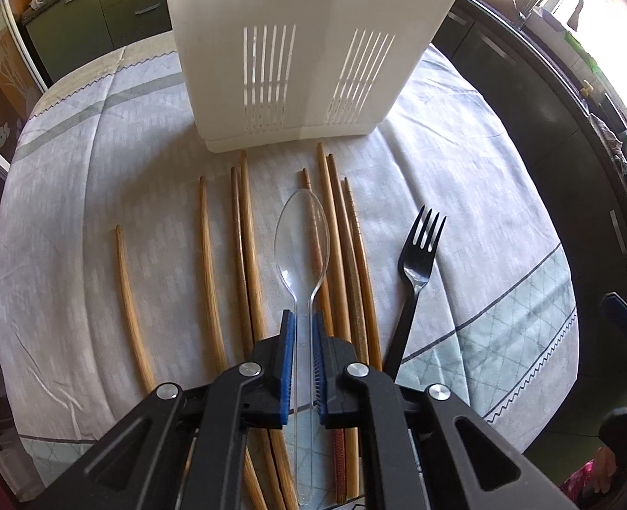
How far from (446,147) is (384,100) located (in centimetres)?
9.7

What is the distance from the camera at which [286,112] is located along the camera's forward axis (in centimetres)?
14.4

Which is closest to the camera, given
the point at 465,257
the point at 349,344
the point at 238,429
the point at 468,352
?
the point at 238,429

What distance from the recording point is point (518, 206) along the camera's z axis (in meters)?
0.21

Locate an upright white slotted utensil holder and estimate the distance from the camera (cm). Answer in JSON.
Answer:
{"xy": [304, 59], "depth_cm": 10.6}

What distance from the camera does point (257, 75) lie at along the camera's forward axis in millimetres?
109

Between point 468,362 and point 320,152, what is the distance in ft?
0.61

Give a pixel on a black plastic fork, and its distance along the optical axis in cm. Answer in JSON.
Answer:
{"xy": [416, 274], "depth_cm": 16.6}

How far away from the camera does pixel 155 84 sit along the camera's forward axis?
0.580 feet

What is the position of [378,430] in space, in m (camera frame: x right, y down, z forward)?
(0.017, 0.043, 0.053)

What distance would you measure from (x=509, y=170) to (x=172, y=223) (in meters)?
0.33

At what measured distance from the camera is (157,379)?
0.12 metres

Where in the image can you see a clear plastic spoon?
[303, 248]

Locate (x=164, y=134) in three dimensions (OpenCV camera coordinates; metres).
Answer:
(-0.112, -0.092, 0.163)

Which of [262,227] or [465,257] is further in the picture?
[465,257]

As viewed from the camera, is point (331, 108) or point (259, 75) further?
point (331, 108)

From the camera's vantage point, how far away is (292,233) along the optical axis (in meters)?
0.15

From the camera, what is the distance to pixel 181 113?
0.17m

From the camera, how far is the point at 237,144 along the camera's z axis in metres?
0.16

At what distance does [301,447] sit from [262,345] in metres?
0.08
